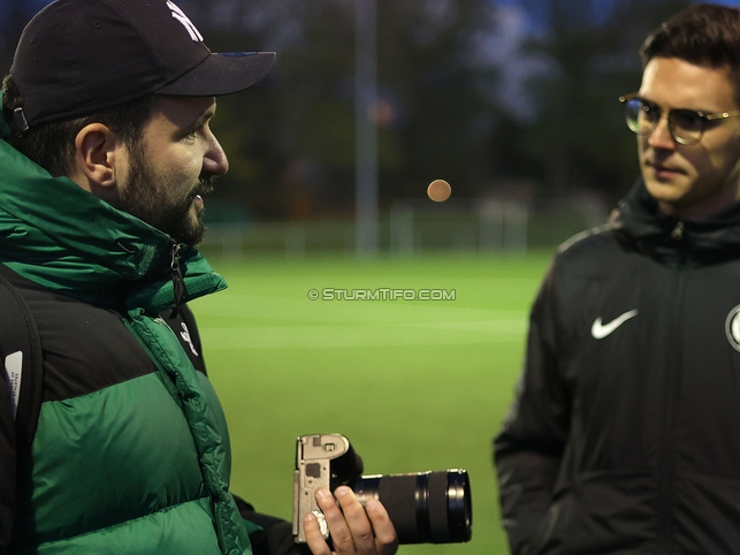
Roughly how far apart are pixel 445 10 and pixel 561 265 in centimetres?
5345

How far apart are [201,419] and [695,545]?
4.14ft

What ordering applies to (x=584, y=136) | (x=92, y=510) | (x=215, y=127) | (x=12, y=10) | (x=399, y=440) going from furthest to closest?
(x=584, y=136) > (x=215, y=127) > (x=12, y=10) > (x=399, y=440) > (x=92, y=510)

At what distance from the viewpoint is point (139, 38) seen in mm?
1849

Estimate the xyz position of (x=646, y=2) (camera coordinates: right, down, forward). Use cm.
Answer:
(1287, -1278, 5477)

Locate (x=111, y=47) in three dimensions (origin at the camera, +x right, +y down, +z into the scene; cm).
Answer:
(-40, -35, 183)

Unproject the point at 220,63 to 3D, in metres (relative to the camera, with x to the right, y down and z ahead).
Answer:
(-0.25, -0.36, 1.97)

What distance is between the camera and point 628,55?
53462mm

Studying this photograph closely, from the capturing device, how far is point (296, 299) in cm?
2103

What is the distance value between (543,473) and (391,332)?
42.9ft

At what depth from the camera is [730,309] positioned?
2722mm

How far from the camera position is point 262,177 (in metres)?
45.5

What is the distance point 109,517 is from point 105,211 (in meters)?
0.46

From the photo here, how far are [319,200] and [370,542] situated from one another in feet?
148

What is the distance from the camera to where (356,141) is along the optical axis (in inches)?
1870

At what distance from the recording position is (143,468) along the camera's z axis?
5.70 feet

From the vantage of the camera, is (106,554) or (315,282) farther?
(315,282)

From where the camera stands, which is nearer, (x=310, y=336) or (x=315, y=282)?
(x=310, y=336)

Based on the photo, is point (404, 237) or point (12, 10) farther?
point (404, 237)

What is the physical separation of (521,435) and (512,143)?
5327 cm

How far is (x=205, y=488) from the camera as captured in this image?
6.18 feet

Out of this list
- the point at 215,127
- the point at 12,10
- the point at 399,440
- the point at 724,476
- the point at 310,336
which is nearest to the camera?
the point at 724,476

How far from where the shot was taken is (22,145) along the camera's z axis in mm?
1888
